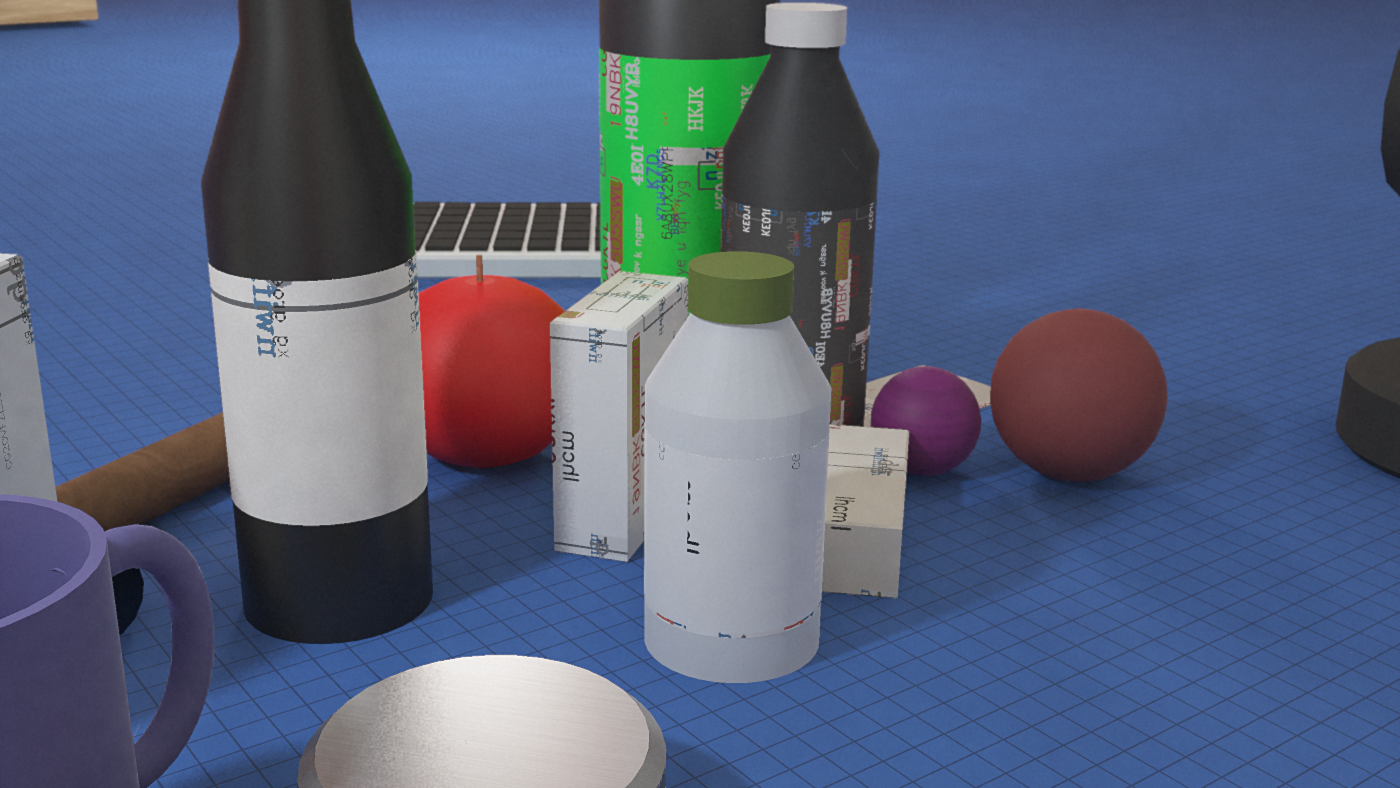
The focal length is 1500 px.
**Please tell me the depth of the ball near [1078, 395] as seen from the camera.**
~21.6 inches.

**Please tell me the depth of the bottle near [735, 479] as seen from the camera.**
~16.5 inches.

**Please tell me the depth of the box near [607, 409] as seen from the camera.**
~19.6 inches.

